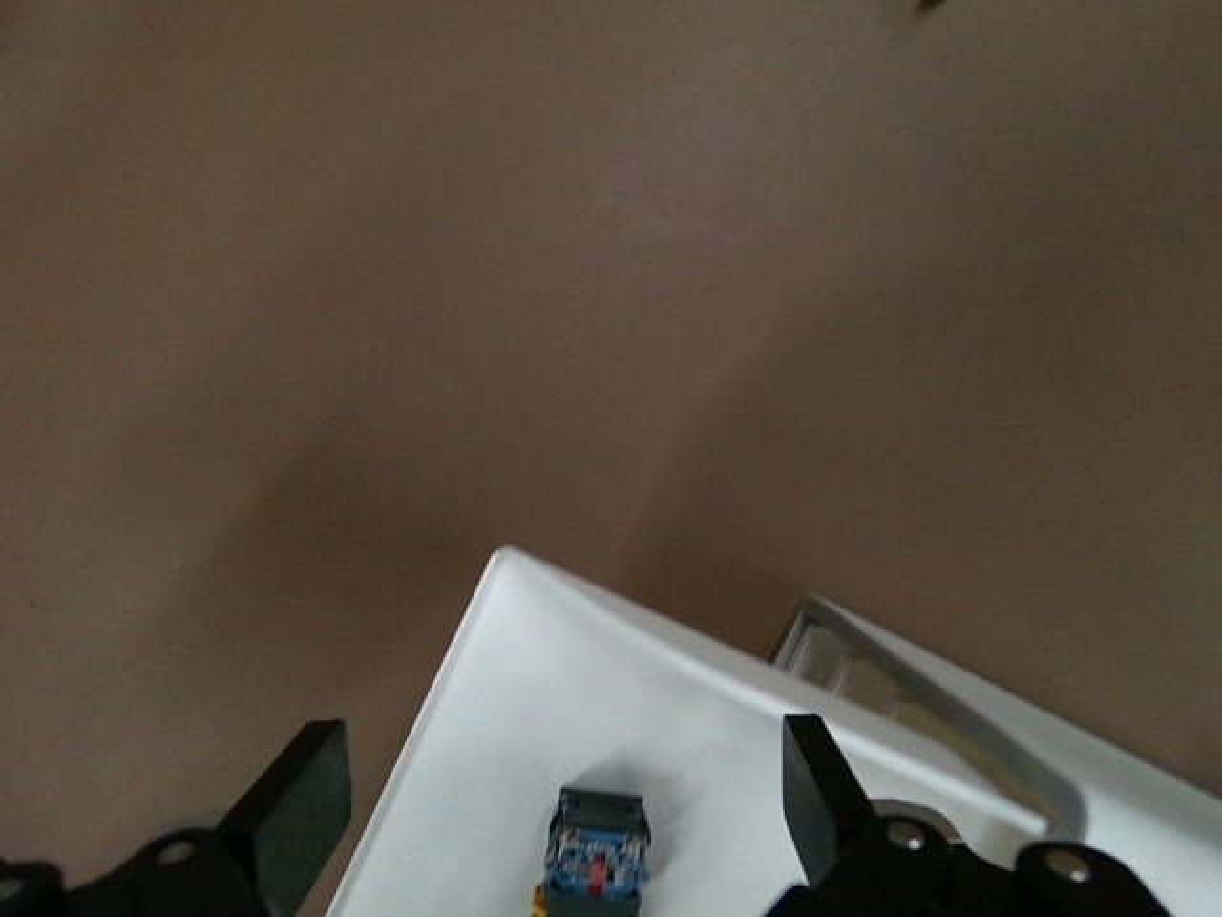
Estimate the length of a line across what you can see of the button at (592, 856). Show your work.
Actual size ≈ 3.5 cm
Edges: (546, 851), (646, 862)
Size in the image = sqrt((646 - 546)^2 + (862 - 851)^2) = 101 px
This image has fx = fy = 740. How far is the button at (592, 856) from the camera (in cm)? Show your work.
Depth = focal length * actual size / size in the image = 740 * 3.5 / 101 = 25.6 cm
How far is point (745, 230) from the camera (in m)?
0.49
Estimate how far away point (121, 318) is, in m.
0.47
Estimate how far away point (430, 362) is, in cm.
48.3
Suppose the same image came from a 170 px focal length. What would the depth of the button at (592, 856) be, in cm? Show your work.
Depth = focal length * actual size / size in the image = 170 * 3.5 / 101 = 5.9 cm
